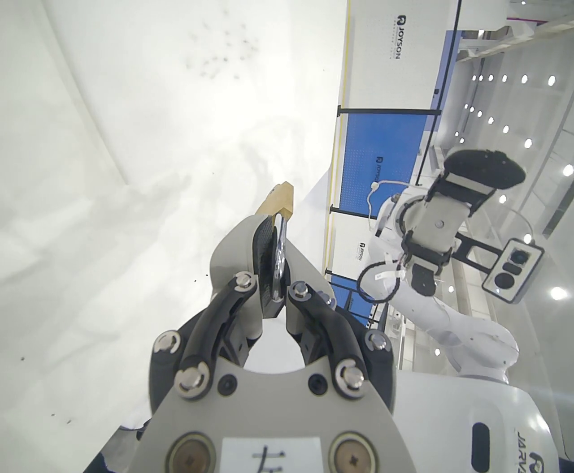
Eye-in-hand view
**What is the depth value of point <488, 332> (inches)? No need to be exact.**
18 in.

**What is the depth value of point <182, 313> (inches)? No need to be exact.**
11 in.

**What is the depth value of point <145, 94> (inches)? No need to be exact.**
6 in.

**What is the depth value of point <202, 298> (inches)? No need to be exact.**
12 in.

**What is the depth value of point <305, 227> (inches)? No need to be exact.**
119 in.

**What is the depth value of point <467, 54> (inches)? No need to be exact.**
209 in.

